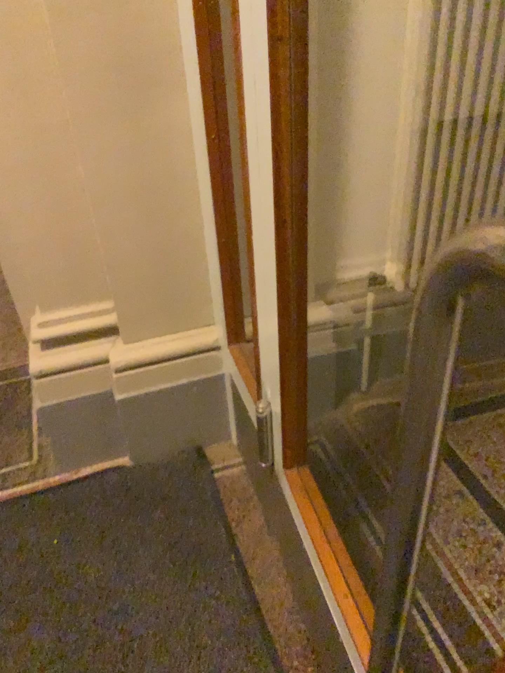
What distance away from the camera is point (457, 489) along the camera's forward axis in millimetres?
1651

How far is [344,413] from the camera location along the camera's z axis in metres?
1.93

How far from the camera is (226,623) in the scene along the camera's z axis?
1362 mm

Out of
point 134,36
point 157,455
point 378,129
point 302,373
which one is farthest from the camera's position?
point 157,455

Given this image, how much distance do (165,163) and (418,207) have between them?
2.51 ft

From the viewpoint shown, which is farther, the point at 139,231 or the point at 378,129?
the point at 378,129

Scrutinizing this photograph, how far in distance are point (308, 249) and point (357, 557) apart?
33.7 inches

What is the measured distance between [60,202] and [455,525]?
1360 millimetres

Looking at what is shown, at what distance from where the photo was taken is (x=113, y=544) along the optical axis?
1.55 metres

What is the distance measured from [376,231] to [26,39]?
42.9 inches

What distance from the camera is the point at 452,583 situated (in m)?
1.28

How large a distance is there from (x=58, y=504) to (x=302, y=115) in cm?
135

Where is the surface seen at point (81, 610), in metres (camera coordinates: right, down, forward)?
(-0.42, 0.70, 1.40)

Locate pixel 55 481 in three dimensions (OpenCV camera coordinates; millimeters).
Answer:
(-603, 467, 1736)

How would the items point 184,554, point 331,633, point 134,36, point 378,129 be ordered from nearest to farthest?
point 134,36
point 331,633
point 184,554
point 378,129

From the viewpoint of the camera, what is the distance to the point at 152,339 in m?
1.61

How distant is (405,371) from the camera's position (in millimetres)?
1612

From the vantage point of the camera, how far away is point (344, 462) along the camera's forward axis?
178 cm

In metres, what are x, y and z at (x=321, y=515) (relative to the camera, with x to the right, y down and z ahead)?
(0.14, 0.37, 1.11)

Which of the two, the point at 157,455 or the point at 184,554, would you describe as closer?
the point at 184,554

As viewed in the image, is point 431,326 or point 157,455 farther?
point 157,455

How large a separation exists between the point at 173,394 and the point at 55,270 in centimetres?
49

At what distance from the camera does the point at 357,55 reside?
1.48 meters
